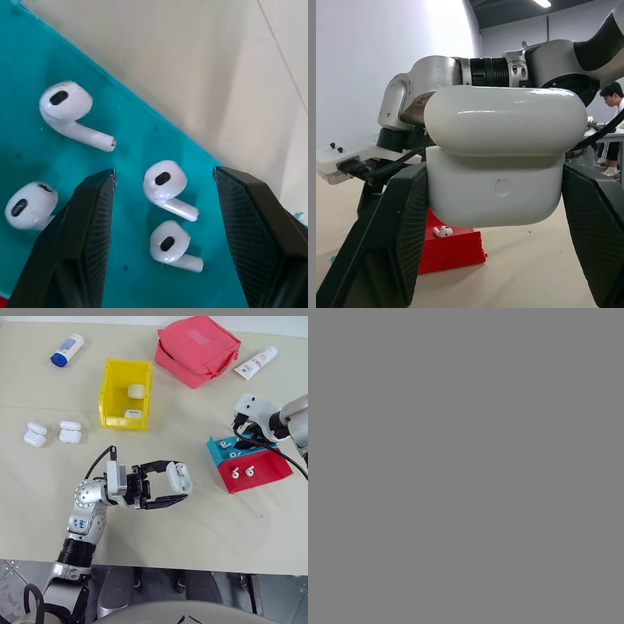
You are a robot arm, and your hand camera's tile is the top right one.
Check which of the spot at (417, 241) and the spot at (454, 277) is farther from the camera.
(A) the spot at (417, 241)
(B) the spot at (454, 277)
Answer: (B) the spot at (454, 277)
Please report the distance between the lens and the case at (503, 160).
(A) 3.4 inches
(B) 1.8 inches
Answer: (A) 3.4 inches
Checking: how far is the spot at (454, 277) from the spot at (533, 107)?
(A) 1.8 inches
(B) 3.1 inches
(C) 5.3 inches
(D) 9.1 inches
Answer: (D) 9.1 inches
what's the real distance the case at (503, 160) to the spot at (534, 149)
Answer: 0.5 inches
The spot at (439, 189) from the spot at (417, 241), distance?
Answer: 0.8 inches
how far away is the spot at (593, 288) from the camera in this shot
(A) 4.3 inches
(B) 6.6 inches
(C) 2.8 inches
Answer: (C) 2.8 inches
